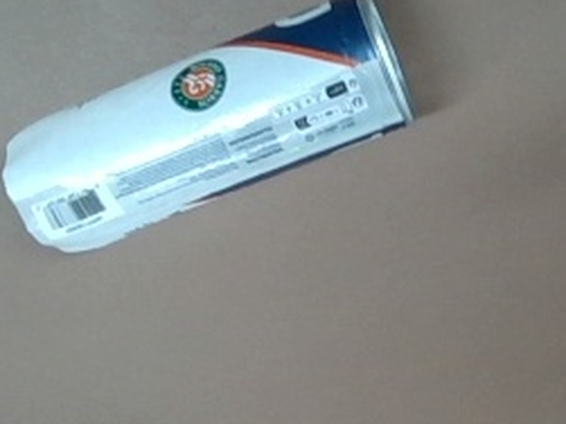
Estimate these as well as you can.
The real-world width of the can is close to 67 mm.
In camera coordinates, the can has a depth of 425 mm.
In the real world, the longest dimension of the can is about 208 mm.
